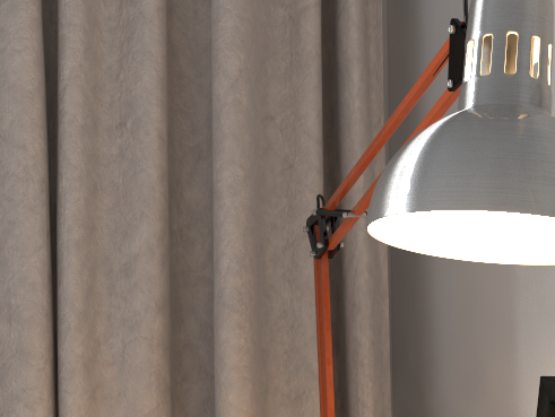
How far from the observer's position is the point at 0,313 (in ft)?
3.75

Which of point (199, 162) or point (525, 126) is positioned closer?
point (525, 126)

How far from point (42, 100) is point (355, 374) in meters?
0.50

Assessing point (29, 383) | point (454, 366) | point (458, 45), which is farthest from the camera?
point (454, 366)

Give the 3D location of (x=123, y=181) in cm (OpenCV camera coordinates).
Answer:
(-18, -3, 120)

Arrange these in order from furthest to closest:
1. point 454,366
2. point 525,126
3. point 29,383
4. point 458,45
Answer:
point 454,366, point 29,383, point 458,45, point 525,126

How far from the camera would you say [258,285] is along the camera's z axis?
3.95 feet

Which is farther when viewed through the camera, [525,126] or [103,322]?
[103,322]

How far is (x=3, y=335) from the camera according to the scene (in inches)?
44.9

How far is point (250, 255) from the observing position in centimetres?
118

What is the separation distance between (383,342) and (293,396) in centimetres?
13

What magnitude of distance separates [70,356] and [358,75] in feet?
1.59

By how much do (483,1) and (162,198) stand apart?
0.61 metres

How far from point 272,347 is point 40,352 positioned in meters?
0.28

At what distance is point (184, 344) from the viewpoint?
126 centimetres

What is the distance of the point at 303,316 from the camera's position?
123cm

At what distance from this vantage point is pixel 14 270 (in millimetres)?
1140

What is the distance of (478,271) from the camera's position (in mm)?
1147

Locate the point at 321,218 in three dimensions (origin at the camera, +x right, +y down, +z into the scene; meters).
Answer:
(0.05, 0.01, 1.07)

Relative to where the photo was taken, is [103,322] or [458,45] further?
[103,322]

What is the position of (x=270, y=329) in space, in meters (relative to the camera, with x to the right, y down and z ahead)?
(-0.01, 0.15, 1.23)

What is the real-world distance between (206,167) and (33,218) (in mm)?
239

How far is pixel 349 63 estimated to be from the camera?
4.07 ft
